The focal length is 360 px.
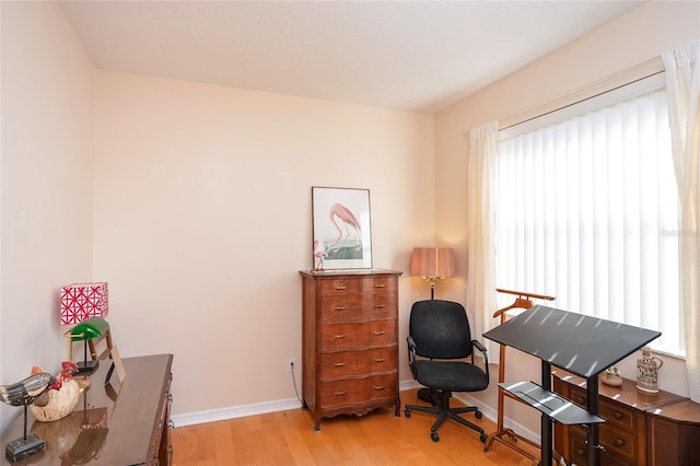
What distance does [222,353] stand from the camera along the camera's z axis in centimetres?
322

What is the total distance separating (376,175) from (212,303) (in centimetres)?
202

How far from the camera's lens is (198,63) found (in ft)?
9.29

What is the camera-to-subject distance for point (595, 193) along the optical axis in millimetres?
2434

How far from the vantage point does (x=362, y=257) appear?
3.68 metres

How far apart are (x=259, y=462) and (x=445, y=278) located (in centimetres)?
234

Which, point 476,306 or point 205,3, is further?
point 476,306

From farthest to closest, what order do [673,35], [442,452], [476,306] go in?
[476,306] → [442,452] → [673,35]

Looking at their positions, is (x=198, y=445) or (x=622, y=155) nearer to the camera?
(x=622, y=155)

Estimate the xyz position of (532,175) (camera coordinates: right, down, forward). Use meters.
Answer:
(1.45, -0.46, 2.91)

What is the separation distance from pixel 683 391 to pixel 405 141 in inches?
117

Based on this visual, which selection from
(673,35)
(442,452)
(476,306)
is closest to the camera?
(673,35)

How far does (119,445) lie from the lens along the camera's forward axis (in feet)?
4.42

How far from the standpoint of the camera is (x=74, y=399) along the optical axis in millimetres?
1588

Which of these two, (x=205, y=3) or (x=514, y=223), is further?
(x=514, y=223)

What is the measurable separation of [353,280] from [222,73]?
6.69 feet

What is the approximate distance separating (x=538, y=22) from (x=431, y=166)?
6.17 feet

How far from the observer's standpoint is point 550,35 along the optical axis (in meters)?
2.44

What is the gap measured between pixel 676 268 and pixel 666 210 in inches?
12.8

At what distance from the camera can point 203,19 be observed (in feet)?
7.42

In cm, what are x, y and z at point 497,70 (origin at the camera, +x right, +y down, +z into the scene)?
(120, -132, 296)

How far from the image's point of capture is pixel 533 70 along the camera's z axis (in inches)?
112

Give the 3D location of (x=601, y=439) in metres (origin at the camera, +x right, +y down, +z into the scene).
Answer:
(1.36, 1.11, 1.97)
